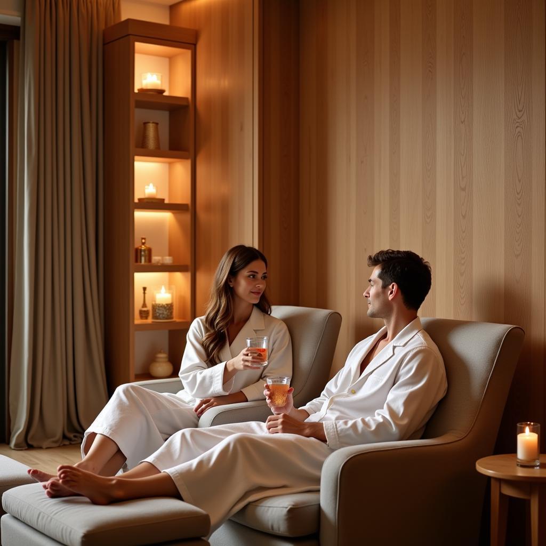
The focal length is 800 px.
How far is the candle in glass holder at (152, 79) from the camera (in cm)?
494.9
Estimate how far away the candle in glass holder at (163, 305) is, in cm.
501.2
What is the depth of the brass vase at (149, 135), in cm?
498.0
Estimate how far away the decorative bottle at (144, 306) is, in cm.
504.7
